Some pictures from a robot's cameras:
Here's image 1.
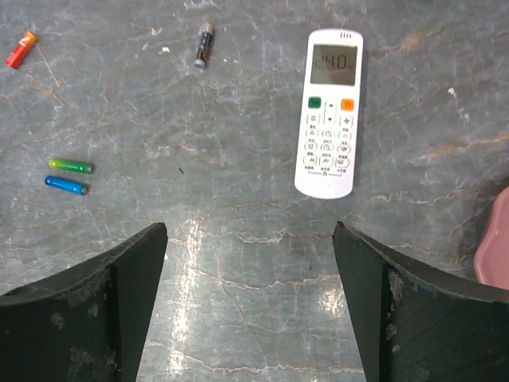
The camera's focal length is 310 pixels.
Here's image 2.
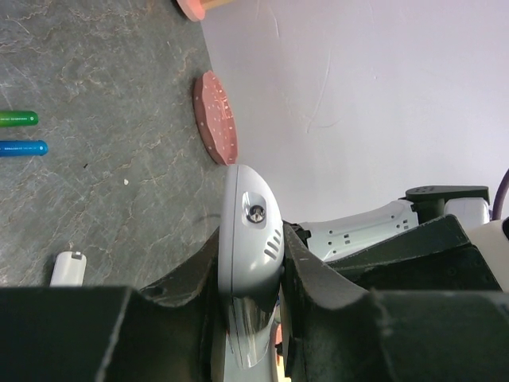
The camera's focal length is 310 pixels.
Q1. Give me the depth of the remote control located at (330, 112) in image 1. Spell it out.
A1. twenty-five centimetres

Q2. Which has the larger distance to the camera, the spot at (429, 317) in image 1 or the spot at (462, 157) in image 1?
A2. the spot at (462, 157) in image 1

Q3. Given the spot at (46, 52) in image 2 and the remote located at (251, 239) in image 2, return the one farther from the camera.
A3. the spot at (46, 52) in image 2

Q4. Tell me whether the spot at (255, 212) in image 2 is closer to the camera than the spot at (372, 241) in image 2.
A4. yep

